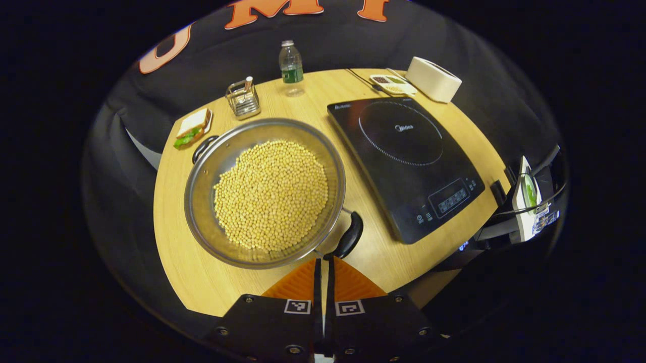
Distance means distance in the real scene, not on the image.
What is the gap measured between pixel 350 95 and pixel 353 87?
0.07 meters

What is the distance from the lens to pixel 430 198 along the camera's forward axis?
0.702ft

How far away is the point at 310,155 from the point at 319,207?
0.338 ft

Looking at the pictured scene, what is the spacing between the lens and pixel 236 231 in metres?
0.22

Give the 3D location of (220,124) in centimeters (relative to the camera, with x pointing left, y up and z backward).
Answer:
(30.8, 20.4, -38.4)

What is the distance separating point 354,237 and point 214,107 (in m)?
0.65

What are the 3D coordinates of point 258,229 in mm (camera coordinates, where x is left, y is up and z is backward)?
(99, -78, -226)

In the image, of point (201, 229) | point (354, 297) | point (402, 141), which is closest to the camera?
point (354, 297)

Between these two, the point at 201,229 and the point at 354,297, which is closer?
the point at 354,297

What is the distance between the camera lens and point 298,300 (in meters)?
0.06

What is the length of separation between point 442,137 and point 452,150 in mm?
40

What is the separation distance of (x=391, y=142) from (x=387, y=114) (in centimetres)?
9.2

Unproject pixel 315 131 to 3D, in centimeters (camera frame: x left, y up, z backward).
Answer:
(1.1, 9.3, -23.9)

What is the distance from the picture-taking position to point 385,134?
0.883 ft

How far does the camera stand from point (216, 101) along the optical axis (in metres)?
0.47

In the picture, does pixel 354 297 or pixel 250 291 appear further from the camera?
pixel 250 291

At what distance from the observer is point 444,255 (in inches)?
8.05

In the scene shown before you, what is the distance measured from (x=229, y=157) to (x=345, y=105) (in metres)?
0.27

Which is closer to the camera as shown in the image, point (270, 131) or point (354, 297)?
point (354, 297)

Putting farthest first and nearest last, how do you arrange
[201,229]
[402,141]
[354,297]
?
[402,141]
[201,229]
[354,297]

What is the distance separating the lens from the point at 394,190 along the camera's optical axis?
22.4 cm

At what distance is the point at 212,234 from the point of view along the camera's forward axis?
19.5 centimetres

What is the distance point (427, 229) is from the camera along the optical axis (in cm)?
19.5
